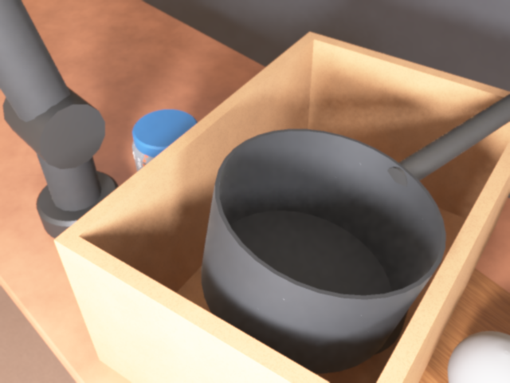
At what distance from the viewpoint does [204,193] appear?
21.96 inches

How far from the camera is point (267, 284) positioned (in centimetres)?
35.8

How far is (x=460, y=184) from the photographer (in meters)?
0.636

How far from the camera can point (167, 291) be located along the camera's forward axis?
38.4 cm

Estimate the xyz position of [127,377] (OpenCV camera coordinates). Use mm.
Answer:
(-116, 170, 517)

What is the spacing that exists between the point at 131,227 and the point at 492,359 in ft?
1.025

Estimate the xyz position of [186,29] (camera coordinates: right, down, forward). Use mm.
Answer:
(-122, -290, 1011)

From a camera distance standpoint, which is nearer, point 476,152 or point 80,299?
point 80,299

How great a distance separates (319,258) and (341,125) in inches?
9.61

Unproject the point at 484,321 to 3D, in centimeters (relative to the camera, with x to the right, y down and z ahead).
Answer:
(22.7, 12.9, 56.1)

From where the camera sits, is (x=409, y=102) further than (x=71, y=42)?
No

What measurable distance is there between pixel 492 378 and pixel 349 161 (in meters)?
0.206

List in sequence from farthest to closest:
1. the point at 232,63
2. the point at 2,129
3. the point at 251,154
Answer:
the point at 232,63
the point at 2,129
the point at 251,154

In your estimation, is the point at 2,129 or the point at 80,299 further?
the point at 2,129

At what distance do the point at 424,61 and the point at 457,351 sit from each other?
556 mm

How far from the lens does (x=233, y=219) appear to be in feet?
1.631

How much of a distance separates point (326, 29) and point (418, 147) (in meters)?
0.462

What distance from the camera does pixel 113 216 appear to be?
0.448m

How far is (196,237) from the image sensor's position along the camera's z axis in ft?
1.898

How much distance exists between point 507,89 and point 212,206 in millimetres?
599

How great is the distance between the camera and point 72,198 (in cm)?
61.8

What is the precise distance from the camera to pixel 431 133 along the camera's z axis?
2.030 feet

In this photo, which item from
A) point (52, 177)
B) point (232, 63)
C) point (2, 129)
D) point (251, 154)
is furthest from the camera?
point (232, 63)
